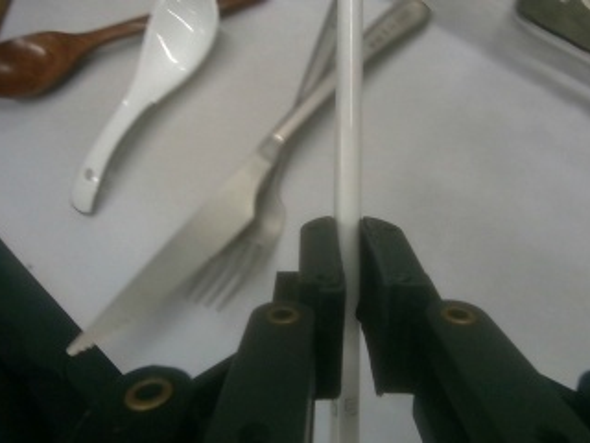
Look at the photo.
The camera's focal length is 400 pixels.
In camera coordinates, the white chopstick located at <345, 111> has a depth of 3 inches.
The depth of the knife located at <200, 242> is 7 inches.
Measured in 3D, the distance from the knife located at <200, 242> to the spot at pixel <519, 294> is 5 inches.
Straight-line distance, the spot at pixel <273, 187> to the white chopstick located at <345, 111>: 4 inches.
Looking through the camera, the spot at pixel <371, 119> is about 8 inches away.
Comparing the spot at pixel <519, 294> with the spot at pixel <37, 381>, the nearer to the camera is the spot at pixel <519, 294>.
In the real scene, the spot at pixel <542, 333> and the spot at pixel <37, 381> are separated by 12 inches, point to point.
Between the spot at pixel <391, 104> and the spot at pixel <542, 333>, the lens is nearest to the spot at pixel <542, 333>.
